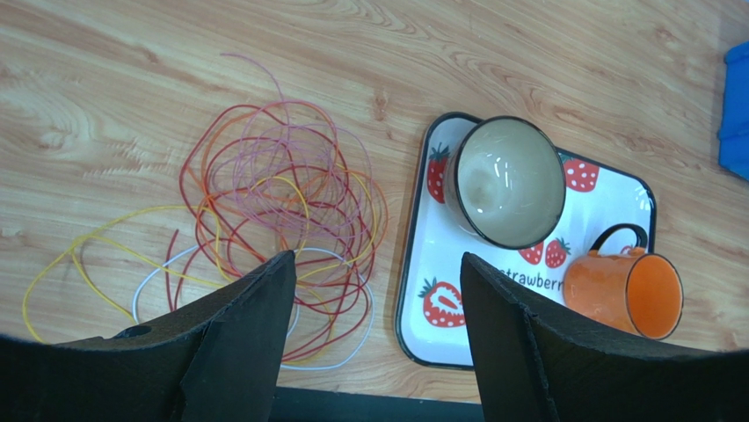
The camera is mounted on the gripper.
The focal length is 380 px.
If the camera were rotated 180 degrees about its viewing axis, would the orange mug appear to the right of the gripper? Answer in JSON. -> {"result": "no"}
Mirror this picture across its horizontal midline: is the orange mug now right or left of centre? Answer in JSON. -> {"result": "right"}
